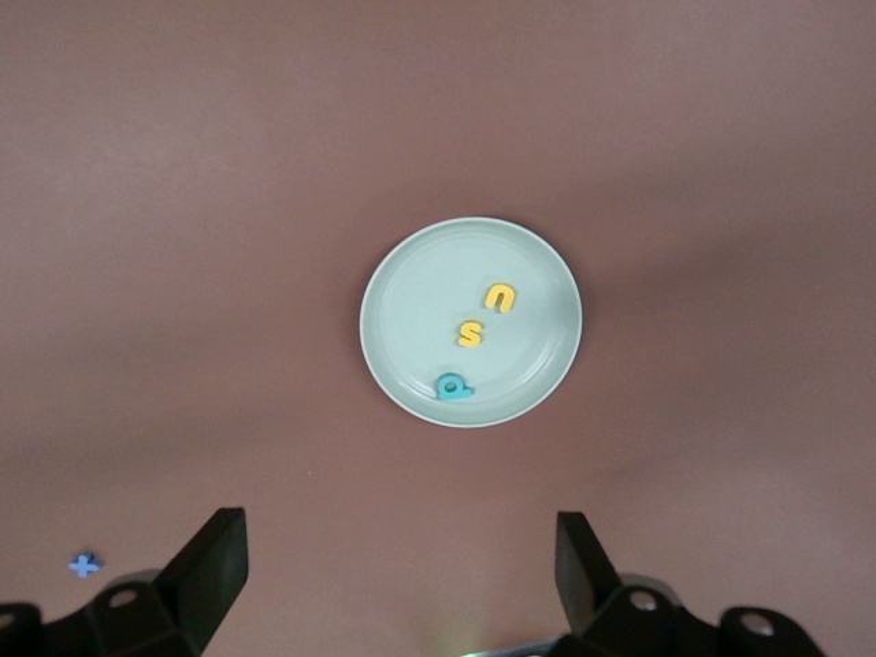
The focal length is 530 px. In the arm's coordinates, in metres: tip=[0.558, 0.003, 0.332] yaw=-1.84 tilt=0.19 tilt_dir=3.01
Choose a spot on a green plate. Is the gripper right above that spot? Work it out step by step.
Green plate: at (427, 304)
Spot straight below the gripper: (415, 285)
Error right in the picture ≈ 0.011 m
Error up in the picture ≈ -0.019 m
Picture right, in the arm's axes = (cos(yaw), sin(yaw)) = (cos(-1.84), sin(-1.84)) = (-0.266, -0.964)
Picture up, in the arm's axes = (-sin(yaw), cos(yaw)) = (0.964, -0.266)
Move = error right × picture right + error up × picture up = 0.011 × (-0.266, -0.964) + (-0.019) × (0.964, -0.266) = (-0.021, -0.006) m
Goal = tip + move = (0.558, 0.003) + (-0.021, -0.006) = (0.537, -0.003) m
Distance to move = √((-0.021)² + (-0.006)²) = 0.022 m
Lined up (within 0.02 m)? 0.022 ≥ 0.02, so no
